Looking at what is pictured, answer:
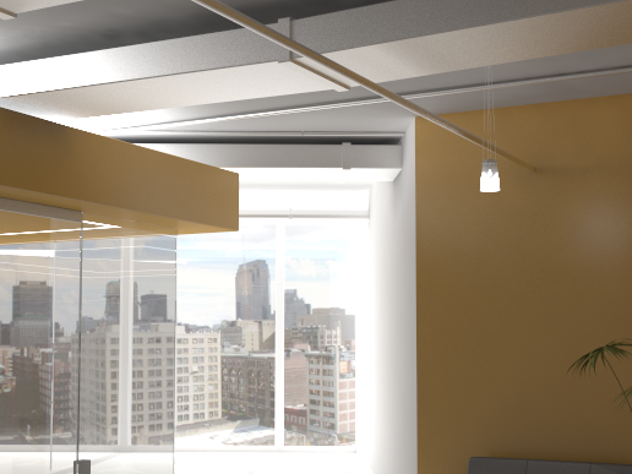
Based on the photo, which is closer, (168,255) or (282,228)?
(168,255)

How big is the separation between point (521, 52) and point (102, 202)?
459 cm

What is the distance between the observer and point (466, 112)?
39.7 ft

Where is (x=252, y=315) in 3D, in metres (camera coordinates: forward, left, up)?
(20.12, 1.17, -1.46)

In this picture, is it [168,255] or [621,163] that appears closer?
[621,163]

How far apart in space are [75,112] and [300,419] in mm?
11104

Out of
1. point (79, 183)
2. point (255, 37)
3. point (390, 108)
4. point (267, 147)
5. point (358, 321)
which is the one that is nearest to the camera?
point (255, 37)

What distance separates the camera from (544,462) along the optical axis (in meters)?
11.0

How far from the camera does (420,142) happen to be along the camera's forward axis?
485 inches

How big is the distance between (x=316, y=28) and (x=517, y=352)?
4973 mm

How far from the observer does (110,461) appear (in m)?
11.4

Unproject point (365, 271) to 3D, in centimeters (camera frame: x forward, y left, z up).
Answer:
(1832, -83, -58)

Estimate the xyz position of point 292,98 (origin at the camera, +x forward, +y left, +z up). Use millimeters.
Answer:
(11475, 254, 1456)

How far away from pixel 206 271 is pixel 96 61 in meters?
11.4

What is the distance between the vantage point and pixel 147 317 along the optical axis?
12.1m

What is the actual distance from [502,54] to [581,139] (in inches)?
143

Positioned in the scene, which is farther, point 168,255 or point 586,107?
point 168,255

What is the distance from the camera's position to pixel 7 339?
1015 cm

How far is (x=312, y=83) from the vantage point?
887 cm

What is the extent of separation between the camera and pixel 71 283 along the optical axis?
11015mm

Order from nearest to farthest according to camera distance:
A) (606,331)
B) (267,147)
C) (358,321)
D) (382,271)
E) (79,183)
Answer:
1. (79,183)
2. (606,331)
3. (267,147)
4. (382,271)
5. (358,321)

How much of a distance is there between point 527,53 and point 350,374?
1259cm

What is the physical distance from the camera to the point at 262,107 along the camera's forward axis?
1187 centimetres
